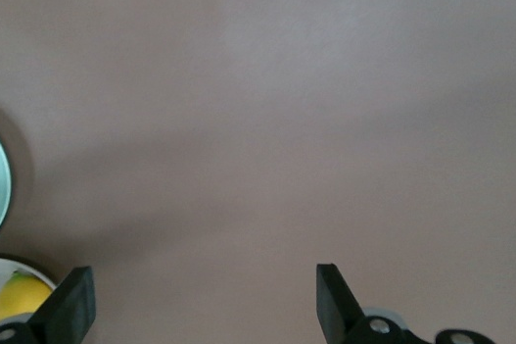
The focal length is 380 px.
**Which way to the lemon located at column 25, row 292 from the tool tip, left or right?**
Left.

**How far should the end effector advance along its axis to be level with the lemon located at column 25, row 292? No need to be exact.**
23 cm.

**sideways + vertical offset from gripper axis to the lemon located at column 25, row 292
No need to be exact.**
21 cm left and 14 cm down.

